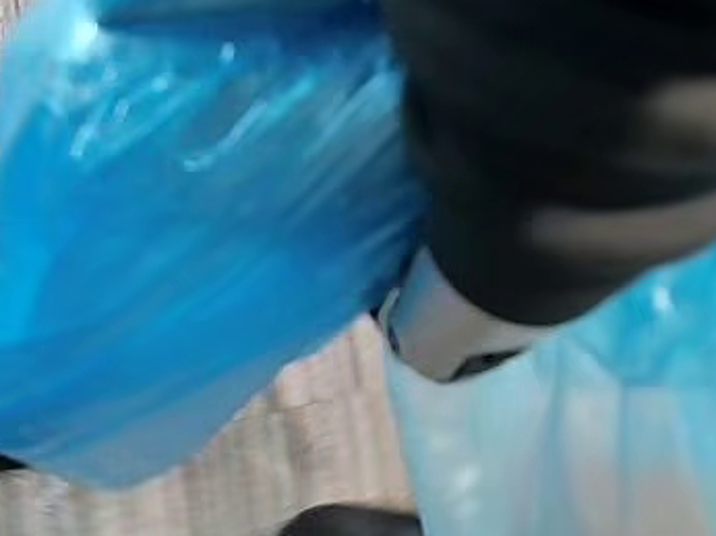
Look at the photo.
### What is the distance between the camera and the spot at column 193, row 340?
83 mm

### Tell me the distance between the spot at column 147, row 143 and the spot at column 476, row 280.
42 mm

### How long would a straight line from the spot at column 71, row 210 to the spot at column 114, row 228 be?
7 mm

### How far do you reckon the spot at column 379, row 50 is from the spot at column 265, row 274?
31 mm

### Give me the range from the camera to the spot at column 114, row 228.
71 mm

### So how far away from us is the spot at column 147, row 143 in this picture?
72 mm

